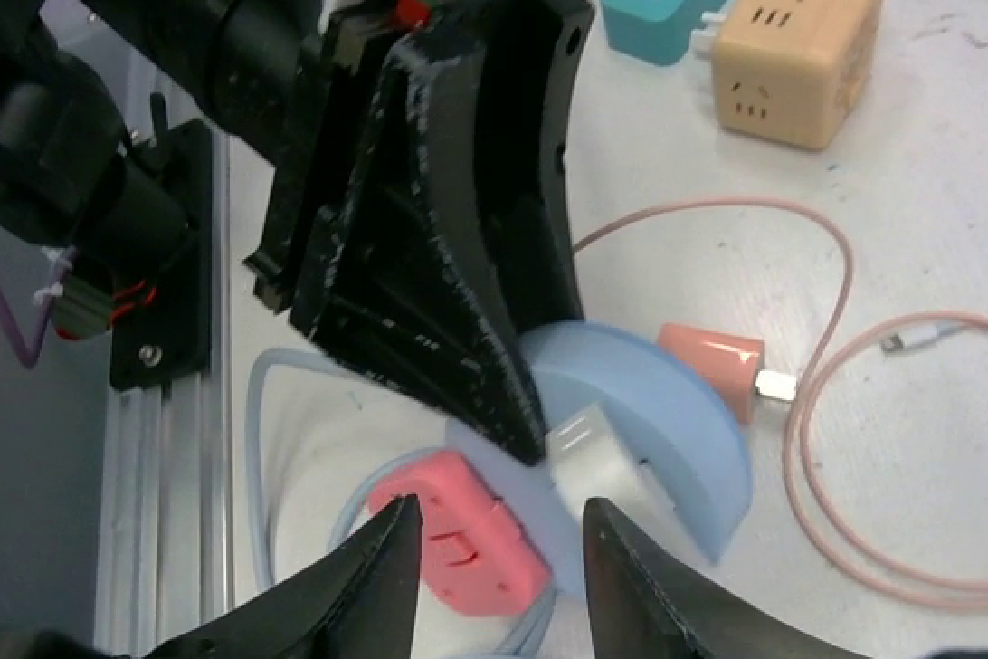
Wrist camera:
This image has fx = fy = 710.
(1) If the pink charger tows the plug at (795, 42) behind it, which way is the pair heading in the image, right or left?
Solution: left
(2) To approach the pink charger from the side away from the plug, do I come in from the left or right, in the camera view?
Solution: left
